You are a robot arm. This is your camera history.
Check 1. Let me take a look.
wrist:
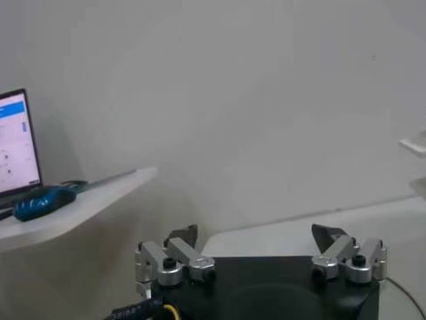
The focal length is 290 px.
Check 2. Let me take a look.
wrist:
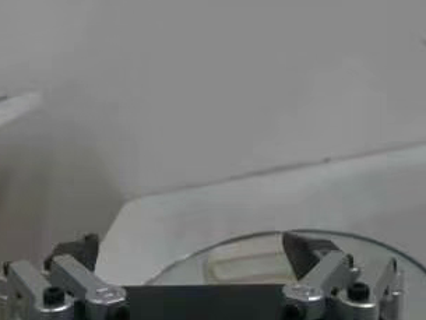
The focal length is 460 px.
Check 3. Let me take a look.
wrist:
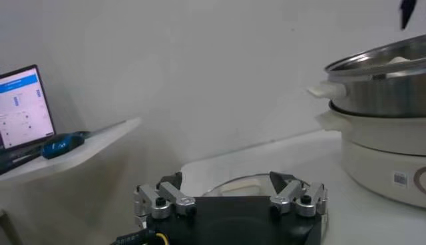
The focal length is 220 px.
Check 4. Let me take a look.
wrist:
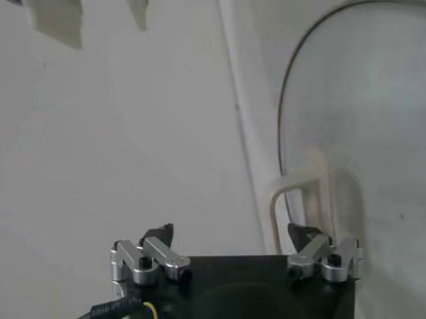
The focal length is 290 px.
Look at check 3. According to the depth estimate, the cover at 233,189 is 41.5 cm from the camera.
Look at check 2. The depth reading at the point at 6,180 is 76.8 cm.
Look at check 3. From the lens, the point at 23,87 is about 70.7 cm away.
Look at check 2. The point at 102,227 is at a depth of 77.6 cm.
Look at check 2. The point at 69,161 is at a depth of 74.7 cm.
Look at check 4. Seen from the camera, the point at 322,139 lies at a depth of 23.4 cm.
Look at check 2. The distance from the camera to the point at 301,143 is 70.7 cm.
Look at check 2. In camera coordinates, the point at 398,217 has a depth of 51.1 cm.
